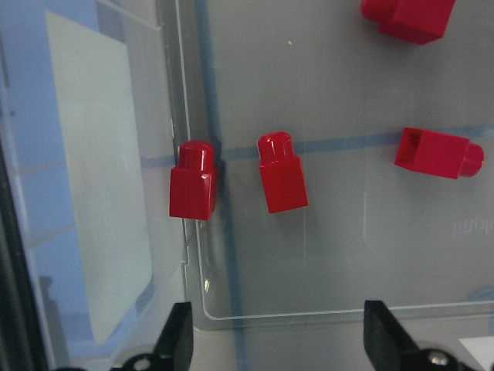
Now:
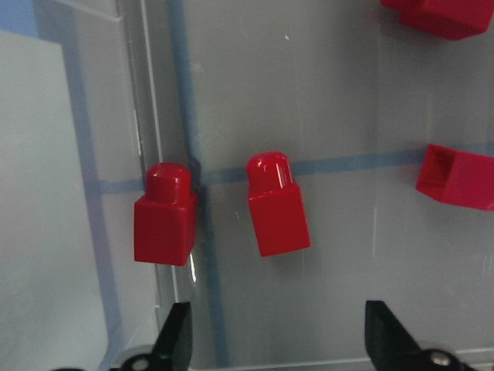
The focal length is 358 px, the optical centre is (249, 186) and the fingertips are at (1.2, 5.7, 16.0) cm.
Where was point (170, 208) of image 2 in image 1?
[198, 174]
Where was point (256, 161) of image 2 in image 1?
[266, 138]
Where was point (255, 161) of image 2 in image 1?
[265, 138]
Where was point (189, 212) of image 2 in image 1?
[212, 178]
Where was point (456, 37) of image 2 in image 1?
[422, 42]
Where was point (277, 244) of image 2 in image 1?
[281, 203]
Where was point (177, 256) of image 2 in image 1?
[202, 213]
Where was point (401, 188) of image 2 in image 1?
[384, 164]
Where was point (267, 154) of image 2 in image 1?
[274, 133]
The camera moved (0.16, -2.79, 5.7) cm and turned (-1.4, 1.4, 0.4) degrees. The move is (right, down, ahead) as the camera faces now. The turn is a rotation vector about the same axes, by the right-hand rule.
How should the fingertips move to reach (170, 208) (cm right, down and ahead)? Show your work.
Match in image 1: (198, 174)
Lens distortion: small
With the camera's turn undone = (198, 174) rotated by (1.4, -1.4, -0.4) degrees = (189, 166)
Disparity in y = 166 - 208 = -42 px
Pixels from centre = 166 - 186 = -20 px
Depth = (focal length * move down - pixels from centre * move ahead) / disparity = (358 * (-2.79) - (-20) * 5.7) / (-42) = (-998.82 - (-114)) / (-42) = -884.82 / (-42) = 21.1 cm
Right of the camera = (x - centre x) * depth / focal length = (170 - 249) * 21.1 / 358 = -4.7 cm
Down from the camera = (y - centre y) * depth / focal length = (208 - 186) * 21.1 / 358 = 1.3 cm
From the fingertips = (right, down, depth) - fingertips = (-4.7, 1.3, 21.1) - (1.2, 5.7, 16.0) = (-5.9, -4.4, 5.1) cm
Would closing now pinch that exact spot? no
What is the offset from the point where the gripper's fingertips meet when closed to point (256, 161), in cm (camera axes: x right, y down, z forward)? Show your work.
Match in image 1: (266, 138)
Lens distortion: small
With the camera's turn undone = (266, 138) rotated by (1.4, -1.4, -0.4) degrees = (257, 129)
Disparity in y = 129 - 161 = -32 px
Pixels from centre = 129 - 186 = -57 px
Depth = (focal length * move down - pixels from centre * move ahead) / disparity = (358 * (-2.79) - (-57) * 5.7) / (-32) = (-998.82 - (-324.9)) / (-32) = -673.92 / (-32) = 21.1 cm
Right of the camera = (x - centre x) * depth / focal length = (256 - 249) * 21.1 / 358 = 0.4 cm
Down from the camera = (y - centre y) * depth / focal length = (161 - 186) * 21.1 / 358 = -1.5 cm
From the fingertips = (right, down, depth) - fingertips = (0.4, -1.5, 21.1) - (1.2, 5.7, 16.0) = (-0.8, -7.2, 5.1) cm
Would closing now pinch that exact spot? no
